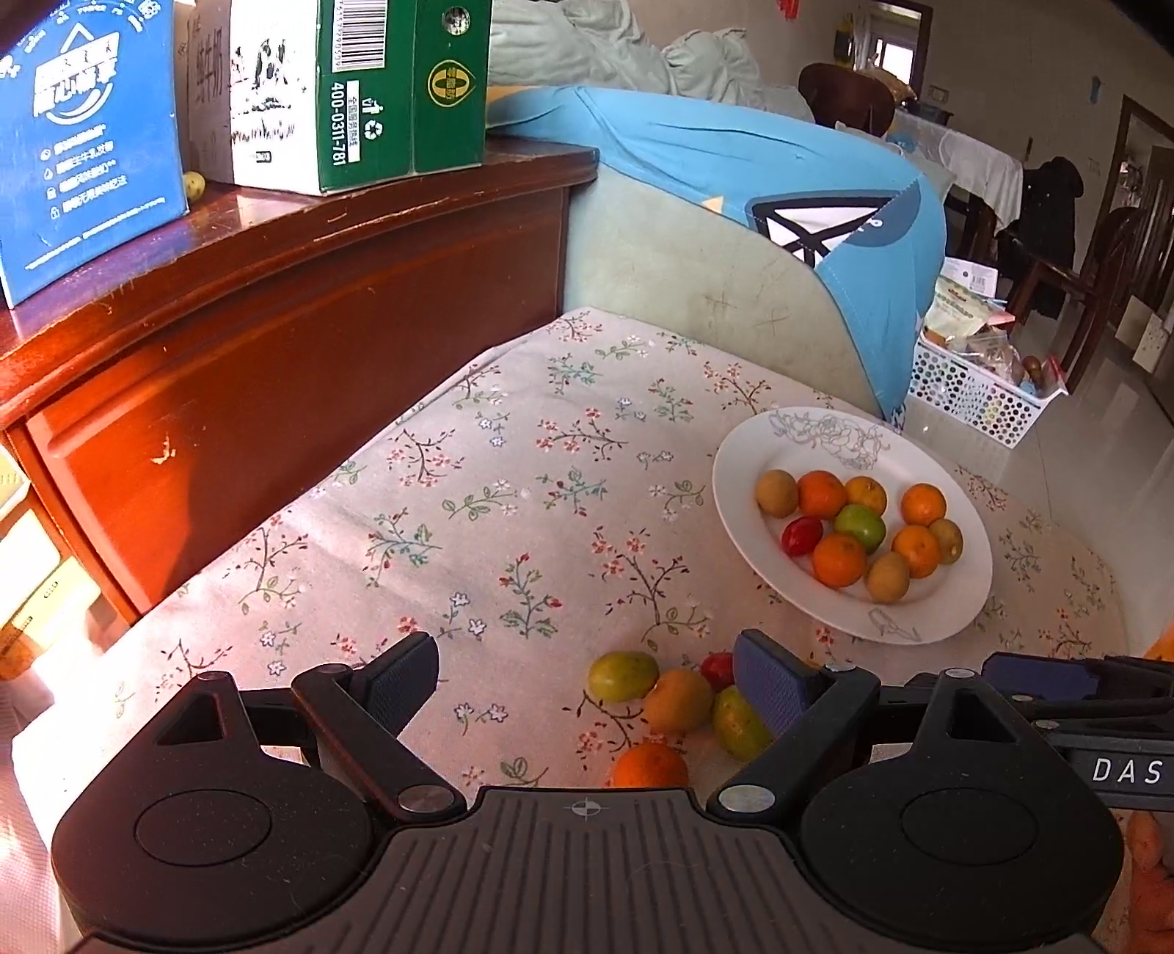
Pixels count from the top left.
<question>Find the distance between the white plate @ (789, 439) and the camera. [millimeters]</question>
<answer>369 millimeters</answer>
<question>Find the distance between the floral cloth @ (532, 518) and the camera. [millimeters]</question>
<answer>316 millimeters</answer>
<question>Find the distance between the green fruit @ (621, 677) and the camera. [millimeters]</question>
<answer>227 millimeters</answer>
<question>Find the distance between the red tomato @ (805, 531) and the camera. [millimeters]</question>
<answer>292 millimeters</answer>
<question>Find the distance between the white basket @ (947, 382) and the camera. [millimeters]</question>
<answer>1064 millimeters</answer>
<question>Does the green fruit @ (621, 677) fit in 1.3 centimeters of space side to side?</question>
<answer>No</answer>
